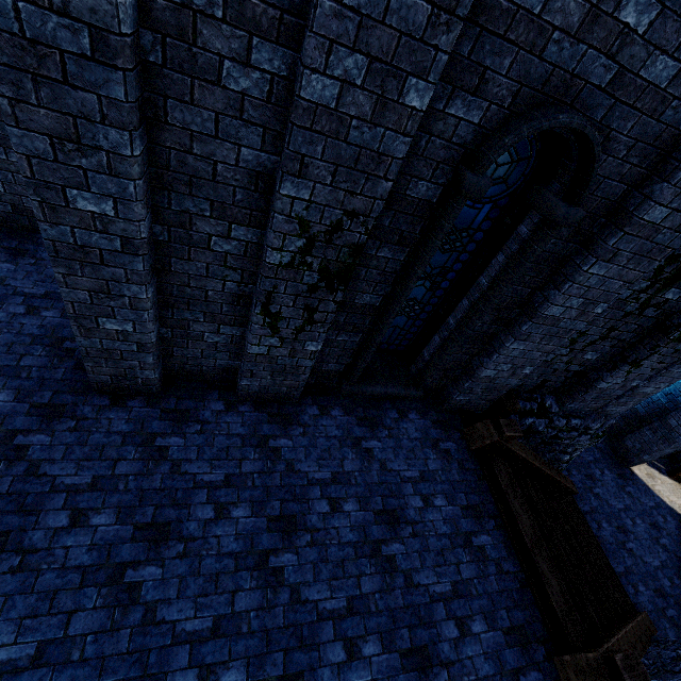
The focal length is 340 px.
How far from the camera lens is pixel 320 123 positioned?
2.64 metres

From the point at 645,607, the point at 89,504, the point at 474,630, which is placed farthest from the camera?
the point at 645,607

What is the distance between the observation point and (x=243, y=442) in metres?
4.92

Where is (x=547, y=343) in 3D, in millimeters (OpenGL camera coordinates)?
(3248, -42, -5344)

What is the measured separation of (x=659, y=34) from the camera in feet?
9.00

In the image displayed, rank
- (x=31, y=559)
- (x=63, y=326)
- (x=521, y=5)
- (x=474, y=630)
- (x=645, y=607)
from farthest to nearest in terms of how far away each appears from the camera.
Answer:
(x=645, y=607)
(x=63, y=326)
(x=474, y=630)
(x=31, y=559)
(x=521, y=5)

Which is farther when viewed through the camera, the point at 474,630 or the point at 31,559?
the point at 474,630

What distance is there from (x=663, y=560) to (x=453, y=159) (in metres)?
13.0

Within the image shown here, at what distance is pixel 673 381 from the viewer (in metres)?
7.05

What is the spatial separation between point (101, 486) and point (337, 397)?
137 inches

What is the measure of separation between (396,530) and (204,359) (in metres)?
3.66

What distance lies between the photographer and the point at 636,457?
11.3 meters

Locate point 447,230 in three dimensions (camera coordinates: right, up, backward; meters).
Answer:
(1.11, 1.14, -3.54)

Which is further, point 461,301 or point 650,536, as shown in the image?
point 650,536

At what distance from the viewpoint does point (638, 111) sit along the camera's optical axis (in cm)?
317

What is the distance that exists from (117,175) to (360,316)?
3.04 meters

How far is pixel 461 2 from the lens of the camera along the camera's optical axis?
222cm

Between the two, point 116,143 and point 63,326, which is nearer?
point 116,143

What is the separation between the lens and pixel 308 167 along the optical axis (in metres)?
2.87

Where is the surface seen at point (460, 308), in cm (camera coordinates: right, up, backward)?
(175, 47, -497)

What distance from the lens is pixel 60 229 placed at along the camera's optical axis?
117 inches

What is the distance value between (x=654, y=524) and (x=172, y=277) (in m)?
14.8

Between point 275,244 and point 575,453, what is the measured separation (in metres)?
9.29
